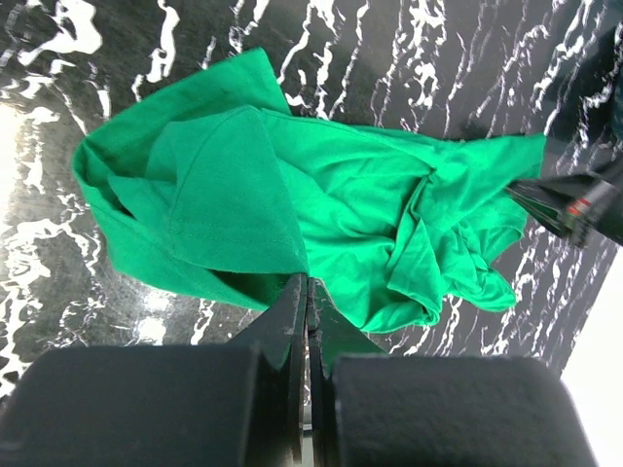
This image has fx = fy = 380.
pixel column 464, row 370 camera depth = 34 millimetres.
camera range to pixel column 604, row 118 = 553 millimetres.
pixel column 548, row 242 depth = 575 millimetres.
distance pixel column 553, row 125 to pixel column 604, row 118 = 123 millimetres.
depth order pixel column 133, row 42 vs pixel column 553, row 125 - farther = Pixel column 553, row 125.
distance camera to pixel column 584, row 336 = 726 millimetres.
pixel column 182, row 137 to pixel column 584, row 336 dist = 822 millimetres.
